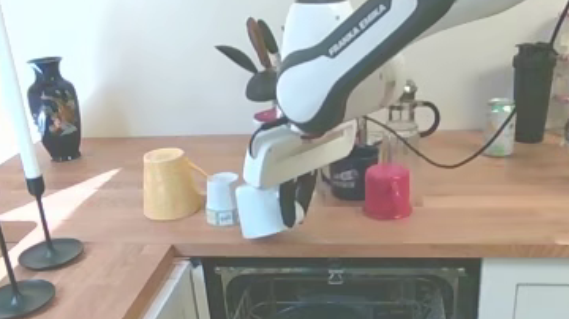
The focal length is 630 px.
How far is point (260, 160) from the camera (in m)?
0.85
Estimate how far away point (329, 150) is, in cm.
94.3
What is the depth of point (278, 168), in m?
0.88
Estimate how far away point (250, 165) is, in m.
0.87
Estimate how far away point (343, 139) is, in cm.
95.5
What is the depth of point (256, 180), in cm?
86.5
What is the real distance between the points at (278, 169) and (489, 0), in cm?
37.4
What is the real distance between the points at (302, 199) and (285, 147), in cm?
12.9
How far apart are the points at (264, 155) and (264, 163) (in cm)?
1.2
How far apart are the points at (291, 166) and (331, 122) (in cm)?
18.9
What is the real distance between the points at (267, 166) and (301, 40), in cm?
17.4
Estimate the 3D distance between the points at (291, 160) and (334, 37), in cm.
25.1
